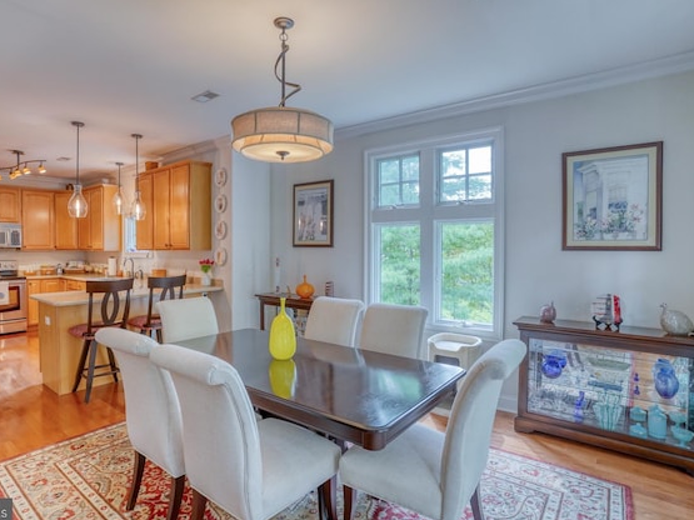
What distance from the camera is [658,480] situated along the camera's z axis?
2.50 metres

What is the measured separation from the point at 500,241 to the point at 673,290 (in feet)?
3.78

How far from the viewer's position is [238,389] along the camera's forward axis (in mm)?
1376

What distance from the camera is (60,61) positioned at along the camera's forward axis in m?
2.52

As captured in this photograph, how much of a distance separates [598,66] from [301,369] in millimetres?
2813

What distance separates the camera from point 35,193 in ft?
21.1

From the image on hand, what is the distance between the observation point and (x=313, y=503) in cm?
218

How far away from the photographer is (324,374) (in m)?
2.04

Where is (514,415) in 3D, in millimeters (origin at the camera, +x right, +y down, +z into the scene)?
(1370, 1280, 3392)

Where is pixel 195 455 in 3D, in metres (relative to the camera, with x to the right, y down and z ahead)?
(-0.61, 0.79, 1.60)

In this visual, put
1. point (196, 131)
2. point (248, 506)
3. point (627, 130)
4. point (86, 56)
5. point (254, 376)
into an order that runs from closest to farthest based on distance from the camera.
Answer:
point (248, 506)
point (254, 376)
point (86, 56)
point (627, 130)
point (196, 131)

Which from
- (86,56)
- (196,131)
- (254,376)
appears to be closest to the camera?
(254,376)

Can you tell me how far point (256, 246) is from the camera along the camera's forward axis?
4742mm

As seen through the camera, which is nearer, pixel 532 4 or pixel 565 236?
pixel 532 4

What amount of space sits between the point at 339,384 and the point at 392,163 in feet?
8.93

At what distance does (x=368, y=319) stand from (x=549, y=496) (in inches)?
56.2

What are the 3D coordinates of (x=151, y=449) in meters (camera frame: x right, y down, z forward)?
(-0.92, 0.89, 1.85)

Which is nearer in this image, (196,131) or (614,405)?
(614,405)

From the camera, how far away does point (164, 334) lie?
2.72 m

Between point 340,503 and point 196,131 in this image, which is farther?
point 196,131

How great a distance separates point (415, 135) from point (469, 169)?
60cm

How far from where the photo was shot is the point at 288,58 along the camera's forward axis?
2.57m

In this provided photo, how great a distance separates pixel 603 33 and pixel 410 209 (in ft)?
6.35
